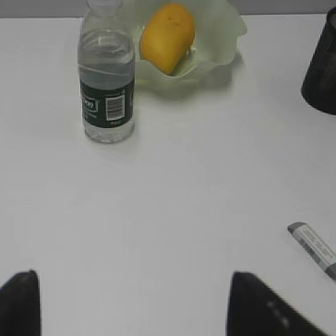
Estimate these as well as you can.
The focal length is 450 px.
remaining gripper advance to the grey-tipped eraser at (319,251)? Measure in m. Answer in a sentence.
Moving straight along its axis, the tool tip reaches the level of the grey-tipped eraser at (319,251) after 0.268 metres.
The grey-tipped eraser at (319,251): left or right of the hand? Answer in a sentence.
Compared with the jaws, the grey-tipped eraser at (319,251) is off to the right.
